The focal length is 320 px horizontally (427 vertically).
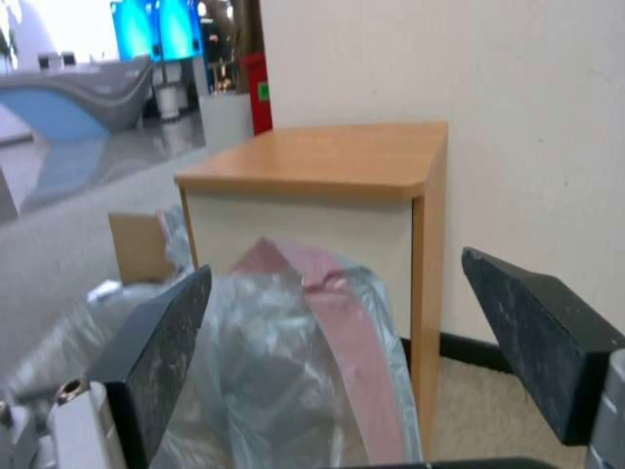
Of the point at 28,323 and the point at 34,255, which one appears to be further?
the point at 34,255

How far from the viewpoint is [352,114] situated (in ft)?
2.312

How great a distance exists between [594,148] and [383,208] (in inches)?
17.17

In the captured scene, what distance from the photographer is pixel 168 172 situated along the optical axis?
259.9cm

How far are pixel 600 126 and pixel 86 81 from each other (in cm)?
547.4

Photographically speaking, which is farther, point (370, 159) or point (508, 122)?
point (508, 122)

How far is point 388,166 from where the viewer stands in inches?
16.26

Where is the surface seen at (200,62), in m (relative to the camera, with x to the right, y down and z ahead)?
(-2.102, -2.421, 5.897)

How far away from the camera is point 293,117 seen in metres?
0.769

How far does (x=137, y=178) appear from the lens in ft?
8.251

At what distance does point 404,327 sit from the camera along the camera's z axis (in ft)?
1.374

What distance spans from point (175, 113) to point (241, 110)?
500.0 cm

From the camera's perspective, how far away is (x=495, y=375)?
0.713 metres

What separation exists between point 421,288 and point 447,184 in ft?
1.093

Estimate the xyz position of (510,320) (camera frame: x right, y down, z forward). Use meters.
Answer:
(0.062, 0.020, 0.099)

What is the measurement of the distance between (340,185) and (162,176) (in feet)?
8.130

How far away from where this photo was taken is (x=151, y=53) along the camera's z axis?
503.8 centimetres

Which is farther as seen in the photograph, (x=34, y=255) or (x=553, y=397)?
(x=34, y=255)

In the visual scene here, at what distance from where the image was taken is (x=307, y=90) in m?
0.735

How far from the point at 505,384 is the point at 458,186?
34.8cm

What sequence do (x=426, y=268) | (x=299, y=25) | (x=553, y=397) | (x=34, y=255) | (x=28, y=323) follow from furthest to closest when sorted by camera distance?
1. (x=34, y=255)
2. (x=28, y=323)
3. (x=299, y=25)
4. (x=426, y=268)
5. (x=553, y=397)

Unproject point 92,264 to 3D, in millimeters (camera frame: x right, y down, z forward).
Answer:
(-988, 99, 1406)

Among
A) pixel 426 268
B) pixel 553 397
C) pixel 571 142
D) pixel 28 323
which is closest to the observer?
pixel 553 397
